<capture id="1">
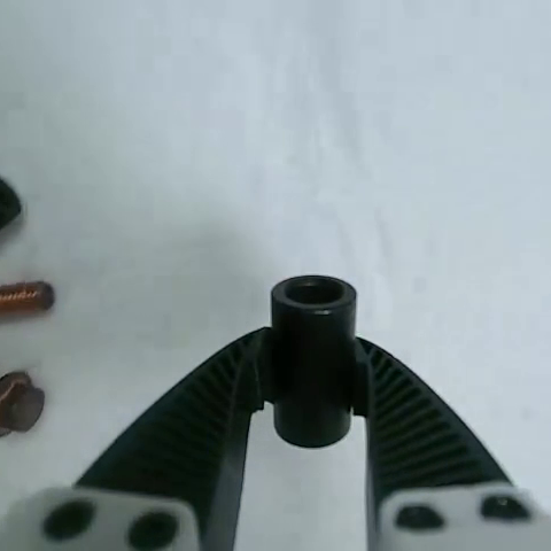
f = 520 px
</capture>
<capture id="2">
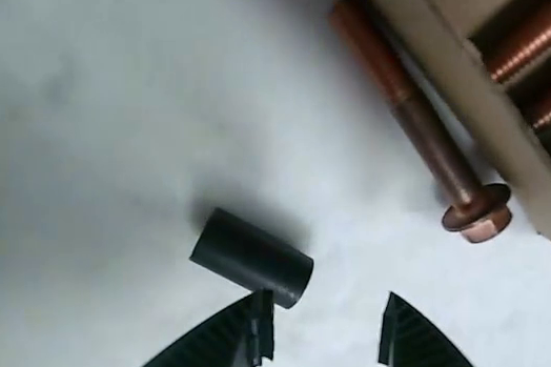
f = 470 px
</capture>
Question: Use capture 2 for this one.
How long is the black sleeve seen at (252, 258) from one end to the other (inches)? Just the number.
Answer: 1.3

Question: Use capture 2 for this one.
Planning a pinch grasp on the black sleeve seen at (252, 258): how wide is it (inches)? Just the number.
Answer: 0.7

